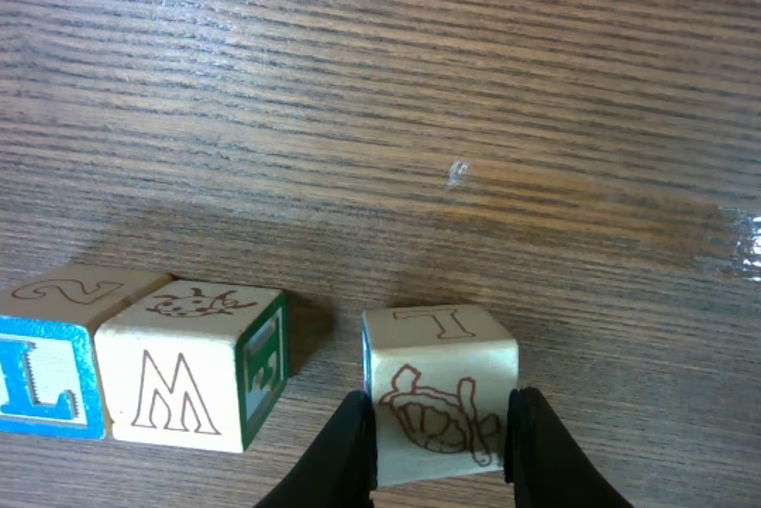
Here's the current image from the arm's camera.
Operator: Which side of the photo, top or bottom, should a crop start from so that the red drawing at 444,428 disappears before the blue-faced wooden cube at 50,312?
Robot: bottom
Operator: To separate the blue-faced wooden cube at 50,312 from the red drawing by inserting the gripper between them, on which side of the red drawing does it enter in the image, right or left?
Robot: left
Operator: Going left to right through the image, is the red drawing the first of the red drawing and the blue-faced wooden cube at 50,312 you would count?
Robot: no
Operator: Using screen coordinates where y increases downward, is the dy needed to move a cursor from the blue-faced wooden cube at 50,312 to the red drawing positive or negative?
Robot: positive
